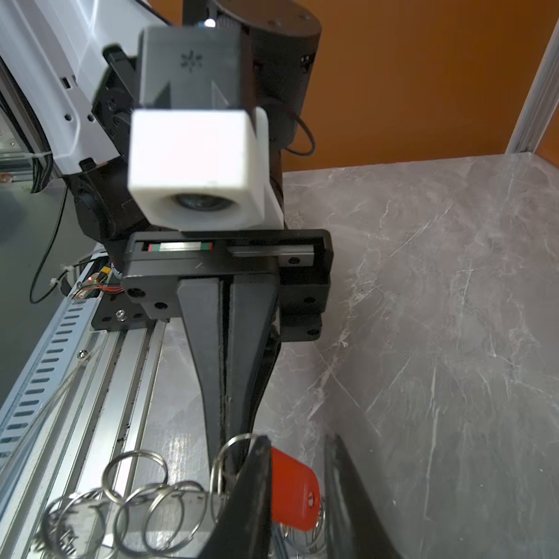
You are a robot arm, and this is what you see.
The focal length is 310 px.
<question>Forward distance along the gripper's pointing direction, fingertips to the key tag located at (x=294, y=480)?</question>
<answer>0.018 m</answer>
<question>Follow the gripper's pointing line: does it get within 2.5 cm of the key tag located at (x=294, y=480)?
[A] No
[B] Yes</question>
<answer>A</answer>
